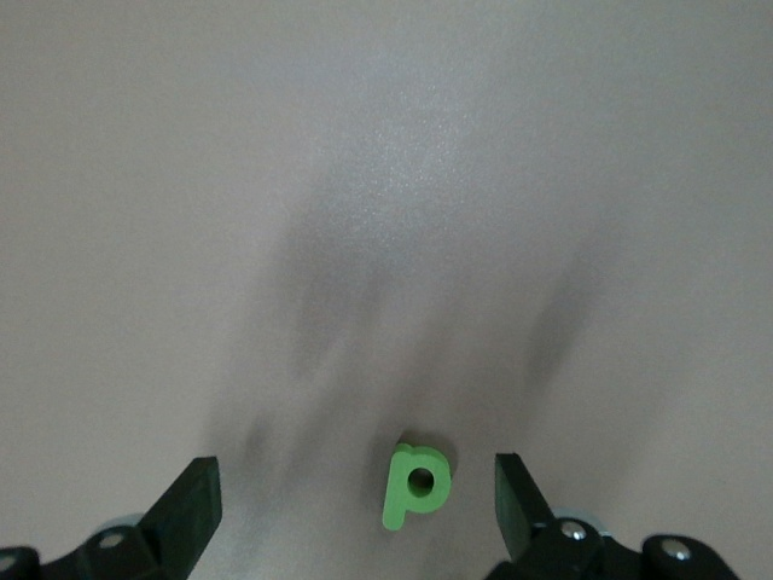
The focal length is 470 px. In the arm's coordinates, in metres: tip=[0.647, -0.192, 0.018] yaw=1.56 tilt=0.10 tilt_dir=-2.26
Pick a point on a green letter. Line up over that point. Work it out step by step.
Green letter: at (419, 470)
Spot straight below the gripper: (365, 439)
Offset right in the image ~ 0.021 m
Offset up in the image ~ -0.012 m
Image right, in the arm's axes = (cos(yaw), sin(yaw)) = (cos(1.56), sin(1.56)) = (0.011, 1.000)
Image up, in the arm's axes = (-sin(yaw), cos(yaw)) = (-1.000, 0.011)
Move = offset right * image right + offset up * image up = 0.021 * (0.011, 1.000) + (-0.012) * (-1.000, 0.011) = (0.012, 0.021) m
Target = tip + move = (0.647, -0.192) + (0.012, 0.021) = (0.659, -0.171) m
Distance to move = sqrt(0.012**2 + 0.021**2) = 0.024 m
Lined up before moving (within 0.02 m)? 0.024 >= 0.02, so no
